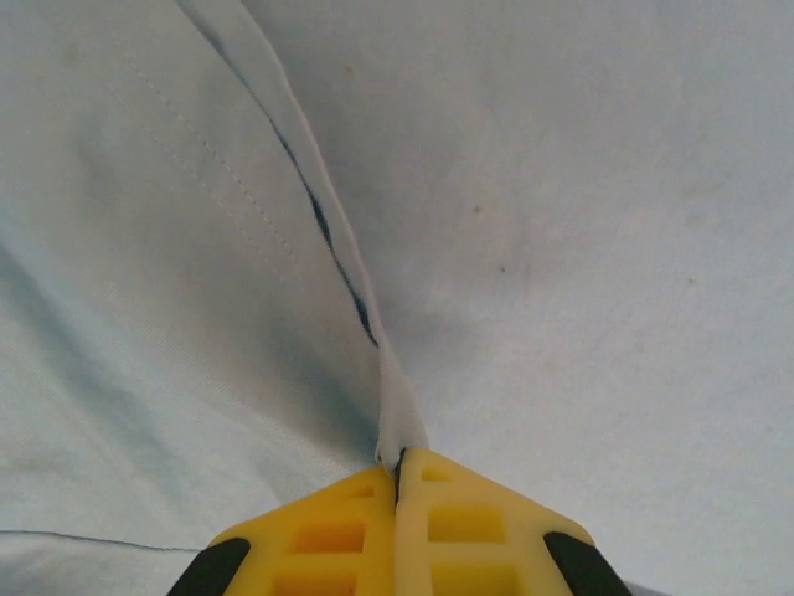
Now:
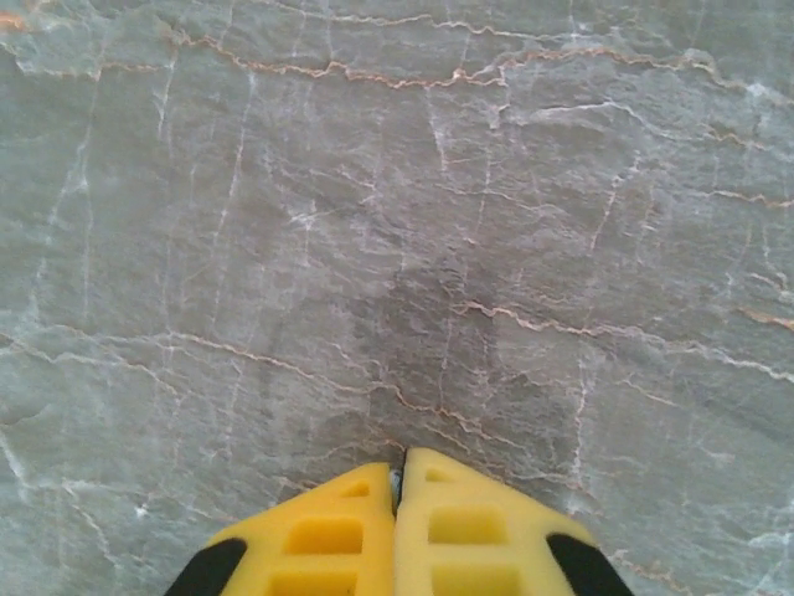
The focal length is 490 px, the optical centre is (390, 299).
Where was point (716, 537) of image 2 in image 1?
out of view
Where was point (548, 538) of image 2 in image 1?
on the gripper
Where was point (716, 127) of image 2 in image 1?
out of view
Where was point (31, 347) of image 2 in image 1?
out of view
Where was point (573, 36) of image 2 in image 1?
out of view
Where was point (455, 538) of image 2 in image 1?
moved
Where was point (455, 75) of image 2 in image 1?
out of view
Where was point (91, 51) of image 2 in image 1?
out of view
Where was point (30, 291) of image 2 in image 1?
out of view
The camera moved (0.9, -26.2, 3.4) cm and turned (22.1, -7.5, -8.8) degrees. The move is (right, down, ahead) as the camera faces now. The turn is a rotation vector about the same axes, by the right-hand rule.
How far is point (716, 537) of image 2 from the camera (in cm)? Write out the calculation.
Same point in image 1: out of view, so can't triangulate
Depth ≈ 9.1 cm
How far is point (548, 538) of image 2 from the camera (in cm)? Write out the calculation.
Same point in image 1: it moves with the camera, so can't triangulate
Depth ≈ 6.1 cm
